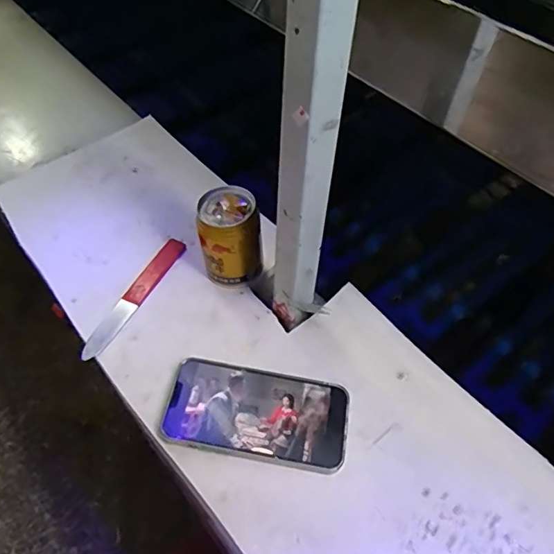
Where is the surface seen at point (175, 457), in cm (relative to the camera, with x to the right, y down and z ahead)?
(-9.0, 15.7, 45.2)

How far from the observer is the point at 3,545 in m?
1.058

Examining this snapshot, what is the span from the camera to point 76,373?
1.290 metres

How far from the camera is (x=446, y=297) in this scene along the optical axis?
65.5 centimetres

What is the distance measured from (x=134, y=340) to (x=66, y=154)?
324 millimetres

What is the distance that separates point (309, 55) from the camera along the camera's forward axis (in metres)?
0.303

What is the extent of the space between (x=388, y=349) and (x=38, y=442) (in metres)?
1.001

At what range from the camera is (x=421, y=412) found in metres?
0.483

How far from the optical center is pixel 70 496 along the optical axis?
1109mm

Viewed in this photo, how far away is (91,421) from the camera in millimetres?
1209

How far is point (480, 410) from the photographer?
482 mm

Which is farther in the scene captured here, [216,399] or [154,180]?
[154,180]

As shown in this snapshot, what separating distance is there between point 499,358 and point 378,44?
38.7 cm

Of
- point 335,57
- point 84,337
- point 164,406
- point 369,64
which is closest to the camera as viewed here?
point 335,57

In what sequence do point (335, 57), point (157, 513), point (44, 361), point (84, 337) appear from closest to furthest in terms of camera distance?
point (335, 57) < point (84, 337) < point (157, 513) < point (44, 361)

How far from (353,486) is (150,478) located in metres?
0.796

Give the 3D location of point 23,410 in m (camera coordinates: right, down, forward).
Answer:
(-0.613, 0.321, 1.234)

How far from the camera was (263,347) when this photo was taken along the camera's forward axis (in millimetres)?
515

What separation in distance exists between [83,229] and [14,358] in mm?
859

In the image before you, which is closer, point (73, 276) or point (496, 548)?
point (496, 548)

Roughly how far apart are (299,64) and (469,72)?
0.191 metres

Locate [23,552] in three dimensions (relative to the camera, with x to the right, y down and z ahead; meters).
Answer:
(-0.519, 0.561, 1.047)

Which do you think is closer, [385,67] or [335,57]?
[335,57]
